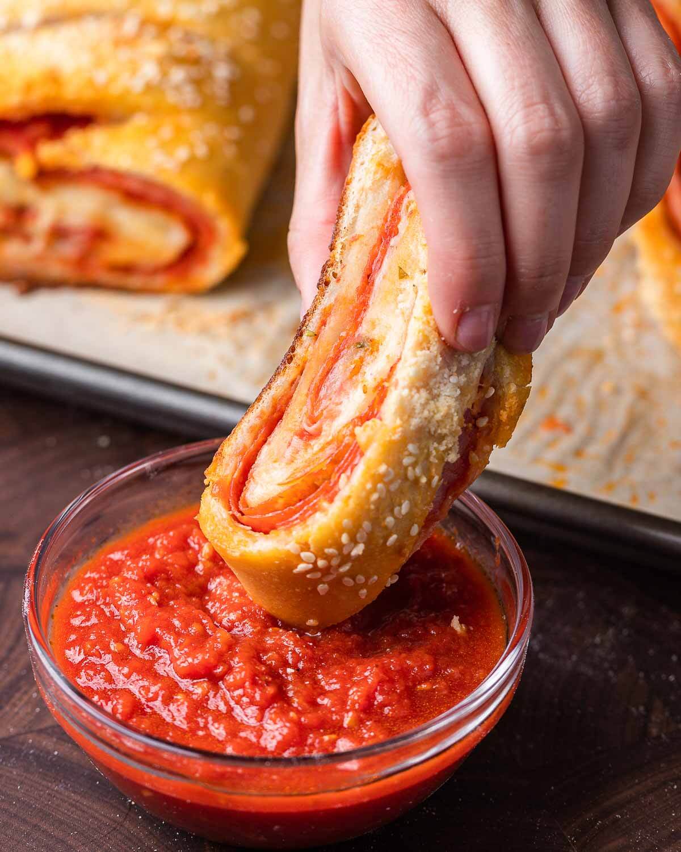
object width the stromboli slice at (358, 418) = 5.2 centimetres.
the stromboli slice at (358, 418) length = 10.9 centimetres.
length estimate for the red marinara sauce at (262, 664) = 10.2 centimetres.
